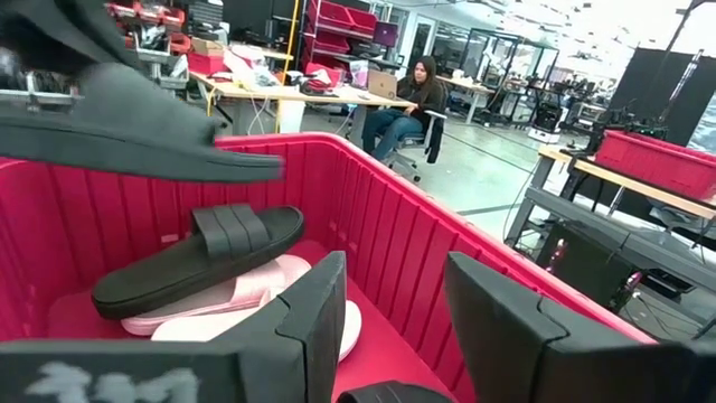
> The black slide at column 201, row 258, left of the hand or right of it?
That's left.
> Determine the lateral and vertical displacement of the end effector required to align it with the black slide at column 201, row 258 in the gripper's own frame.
Move the gripper 20.9 cm left and 16.7 cm down.
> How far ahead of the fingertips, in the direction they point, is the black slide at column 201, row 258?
About 30.6 cm.
